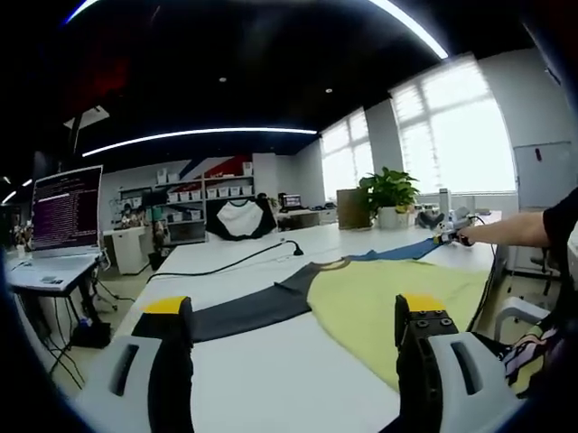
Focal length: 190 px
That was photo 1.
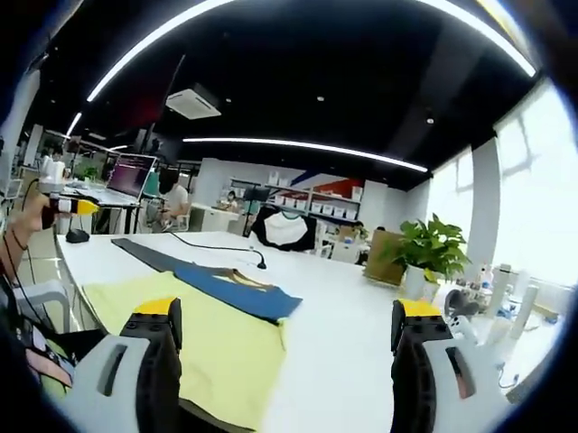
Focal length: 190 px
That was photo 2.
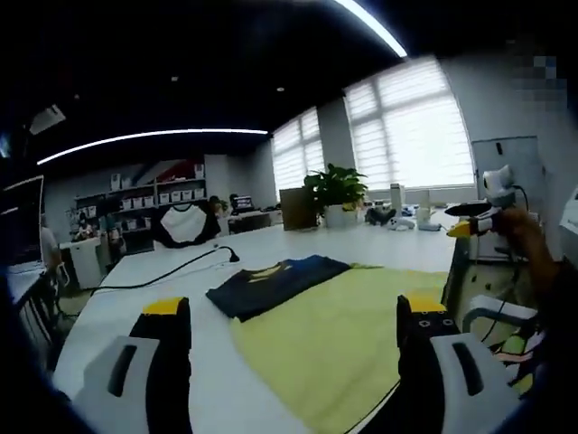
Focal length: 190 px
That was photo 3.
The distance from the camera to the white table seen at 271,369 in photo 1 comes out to 0.17 m.
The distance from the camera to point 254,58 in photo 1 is 1.74 m.
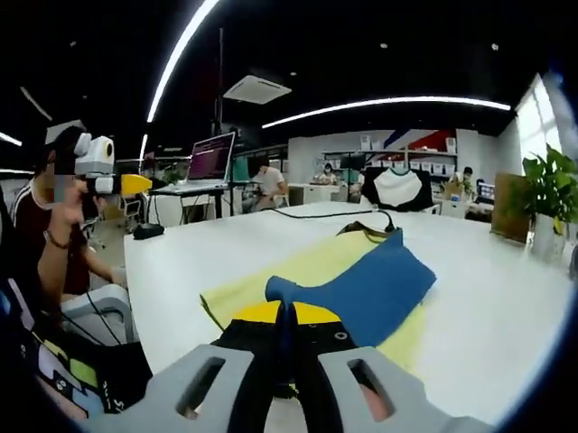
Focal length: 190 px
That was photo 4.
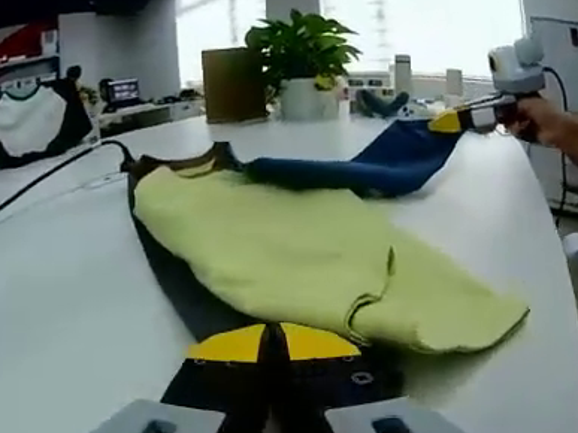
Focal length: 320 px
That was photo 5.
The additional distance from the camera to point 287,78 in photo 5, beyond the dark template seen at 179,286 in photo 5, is 0.74 m.
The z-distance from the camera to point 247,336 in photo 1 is 0.24 m.
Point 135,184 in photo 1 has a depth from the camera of 3.96 m.
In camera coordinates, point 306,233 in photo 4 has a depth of 0.51 m.
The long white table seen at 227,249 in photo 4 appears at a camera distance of 0.38 m.
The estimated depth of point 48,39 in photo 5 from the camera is 3.10 m.
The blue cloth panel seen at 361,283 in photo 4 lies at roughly 0.22 m from the camera.
